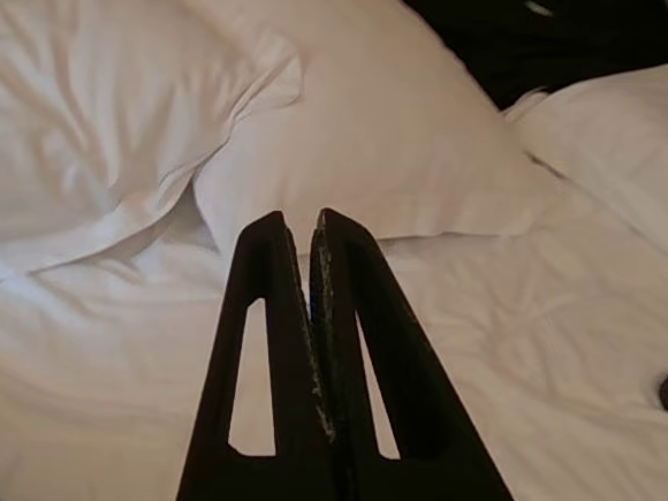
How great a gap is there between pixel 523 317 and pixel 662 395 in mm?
147

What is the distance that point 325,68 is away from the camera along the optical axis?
842mm

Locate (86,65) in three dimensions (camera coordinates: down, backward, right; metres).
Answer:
(-0.206, -0.805, -0.276)

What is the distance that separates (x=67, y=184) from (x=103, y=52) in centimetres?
15.9

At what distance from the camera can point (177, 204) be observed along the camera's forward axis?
0.868m

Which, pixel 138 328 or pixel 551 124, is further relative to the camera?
pixel 551 124

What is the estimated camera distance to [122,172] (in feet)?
2.629

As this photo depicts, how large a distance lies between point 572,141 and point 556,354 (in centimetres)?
35.0

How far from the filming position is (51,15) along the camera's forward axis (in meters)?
0.839

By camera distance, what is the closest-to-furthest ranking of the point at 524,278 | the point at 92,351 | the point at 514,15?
the point at 92,351, the point at 524,278, the point at 514,15

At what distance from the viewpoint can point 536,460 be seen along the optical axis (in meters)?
0.653

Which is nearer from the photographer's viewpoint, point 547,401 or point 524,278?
point 547,401

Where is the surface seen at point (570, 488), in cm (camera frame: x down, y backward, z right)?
(19.7, -63.3, 19.3)

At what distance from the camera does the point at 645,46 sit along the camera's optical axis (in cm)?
120.9

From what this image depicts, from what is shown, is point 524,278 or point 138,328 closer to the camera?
point 138,328

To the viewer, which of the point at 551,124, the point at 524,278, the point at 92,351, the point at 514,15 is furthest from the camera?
the point at 514,15

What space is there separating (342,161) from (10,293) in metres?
0.375

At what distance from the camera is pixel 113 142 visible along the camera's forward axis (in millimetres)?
793

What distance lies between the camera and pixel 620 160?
0.953 m

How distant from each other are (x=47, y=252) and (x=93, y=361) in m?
0.157

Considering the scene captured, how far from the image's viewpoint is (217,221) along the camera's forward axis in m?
0.800

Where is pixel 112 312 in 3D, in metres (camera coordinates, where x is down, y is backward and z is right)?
(0.064, -0.744, -0.229)

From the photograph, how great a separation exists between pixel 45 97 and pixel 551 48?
754mm
